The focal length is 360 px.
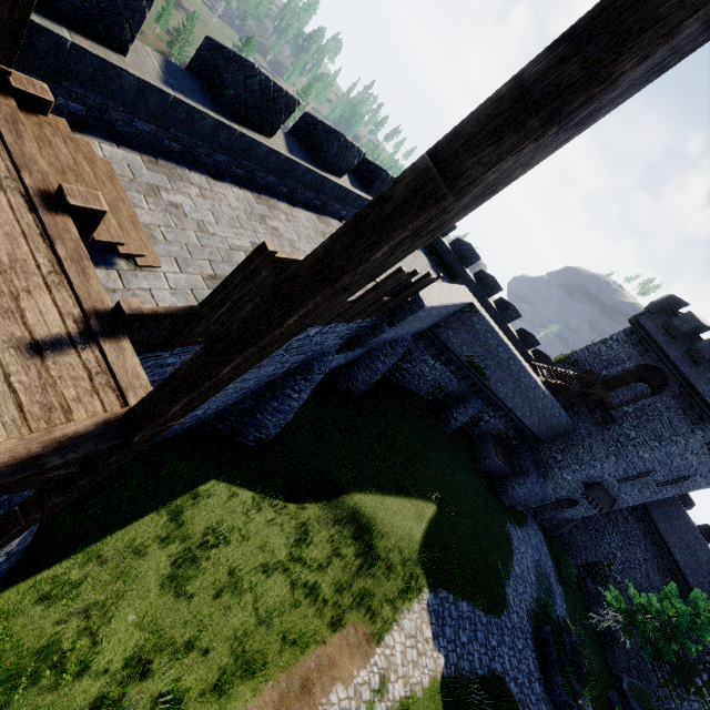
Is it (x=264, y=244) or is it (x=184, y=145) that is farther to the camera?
(x=184, y=145)

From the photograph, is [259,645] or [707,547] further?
[707,547]

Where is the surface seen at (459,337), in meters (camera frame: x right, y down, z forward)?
(5.82, -0.96, 19.72)

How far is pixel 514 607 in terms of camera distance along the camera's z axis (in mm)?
20000

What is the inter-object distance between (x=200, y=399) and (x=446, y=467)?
72.1ft

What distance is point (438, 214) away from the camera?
5.24 ft

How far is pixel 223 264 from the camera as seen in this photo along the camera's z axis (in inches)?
238

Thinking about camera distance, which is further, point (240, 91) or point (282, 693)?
point (282, 693)

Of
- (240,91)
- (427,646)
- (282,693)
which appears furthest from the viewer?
(427,646)

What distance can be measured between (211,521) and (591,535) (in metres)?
38.0

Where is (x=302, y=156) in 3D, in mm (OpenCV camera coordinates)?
(-1257, -4724, 8469)

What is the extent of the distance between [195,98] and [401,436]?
60.1ft

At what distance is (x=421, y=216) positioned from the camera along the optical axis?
5.25 ft

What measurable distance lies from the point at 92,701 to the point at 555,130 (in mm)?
11330

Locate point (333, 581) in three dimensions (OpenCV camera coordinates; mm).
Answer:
(-785, 8228, 12875)

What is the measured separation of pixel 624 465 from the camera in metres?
24.6

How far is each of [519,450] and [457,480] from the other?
9051 mm

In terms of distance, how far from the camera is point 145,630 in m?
8.47

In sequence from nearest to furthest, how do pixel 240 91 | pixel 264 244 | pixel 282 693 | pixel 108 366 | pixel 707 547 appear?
pixel 108 366 → pixel 264 244 → pixel 240 91 → pixel 282 693 → pixel 707 547

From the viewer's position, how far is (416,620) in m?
13.7

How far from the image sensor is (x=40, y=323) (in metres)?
2.89

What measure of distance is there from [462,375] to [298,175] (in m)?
17.4

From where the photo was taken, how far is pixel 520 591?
21.7 metres
